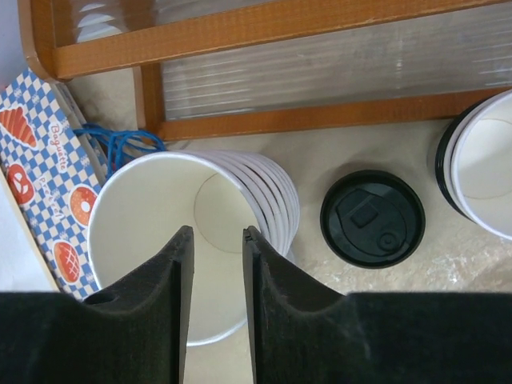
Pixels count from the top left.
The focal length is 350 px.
**Question:** how wide the black lid at pixel (x=371, y=208) is? Tell me briefly.
**Answer:** 8.5cm, roughly.

**Question:** Where along the depth axis is the black lid at pixel (x=371, y=208), counting from the camera? Tell me briefly.
**Answer:** Approximately 30.2cm.

